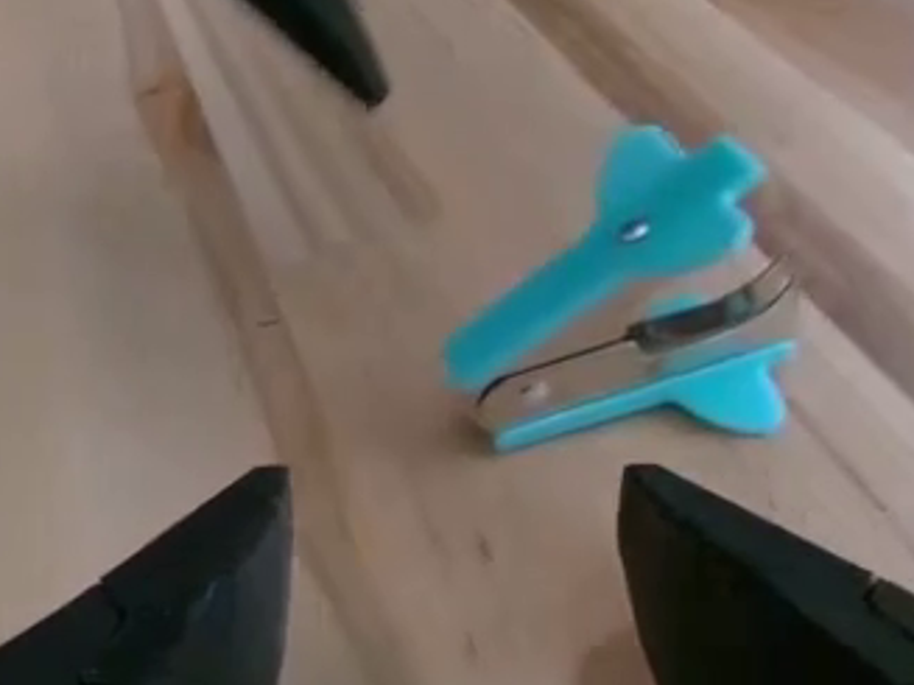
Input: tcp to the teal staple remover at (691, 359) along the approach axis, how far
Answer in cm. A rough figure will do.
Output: 4 centimeters
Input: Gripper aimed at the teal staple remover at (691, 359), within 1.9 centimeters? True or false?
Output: False
